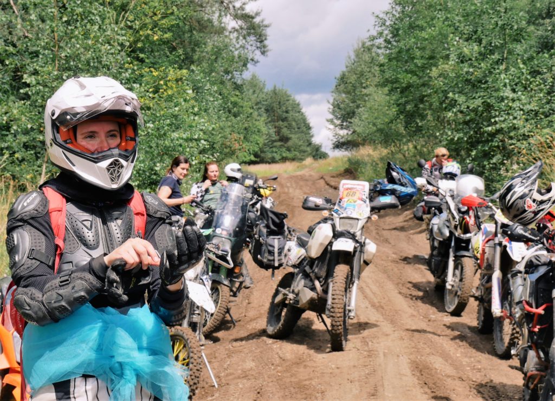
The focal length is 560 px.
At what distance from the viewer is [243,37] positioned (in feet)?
112

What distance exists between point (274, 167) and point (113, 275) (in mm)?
48289

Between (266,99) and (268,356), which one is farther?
(266,99)

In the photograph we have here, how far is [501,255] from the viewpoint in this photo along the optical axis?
6355mm

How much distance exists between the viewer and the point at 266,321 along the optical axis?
789 cm

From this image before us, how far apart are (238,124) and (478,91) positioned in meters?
19.4

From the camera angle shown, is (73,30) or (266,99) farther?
(266,99)

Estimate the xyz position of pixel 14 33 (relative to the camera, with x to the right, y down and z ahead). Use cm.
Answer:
(-593, -378, 1262)

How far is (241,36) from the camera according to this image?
34.0m

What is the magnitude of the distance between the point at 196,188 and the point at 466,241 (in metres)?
4.23

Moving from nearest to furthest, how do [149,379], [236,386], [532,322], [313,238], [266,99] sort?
[149,379]
[532,322]
[236,386]
[313,238]
[266,99]

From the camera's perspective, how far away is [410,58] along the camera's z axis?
70.2 ft

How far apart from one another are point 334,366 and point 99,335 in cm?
434

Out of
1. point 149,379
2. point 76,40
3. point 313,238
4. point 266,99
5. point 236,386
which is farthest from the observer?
point 266,99

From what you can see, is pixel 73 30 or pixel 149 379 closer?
pixel 149 379

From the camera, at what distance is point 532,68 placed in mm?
13953

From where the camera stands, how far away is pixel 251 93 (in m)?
69.2

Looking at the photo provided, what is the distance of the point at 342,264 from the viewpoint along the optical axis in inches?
262

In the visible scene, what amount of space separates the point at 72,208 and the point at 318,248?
4.73 metres

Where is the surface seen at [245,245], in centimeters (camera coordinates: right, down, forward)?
(-48, 68, 847)

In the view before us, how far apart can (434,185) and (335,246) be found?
314 centimetres

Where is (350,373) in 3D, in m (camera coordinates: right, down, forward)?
(0.76, 1.78, 5.76)

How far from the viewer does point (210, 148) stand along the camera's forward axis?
24.0 meters
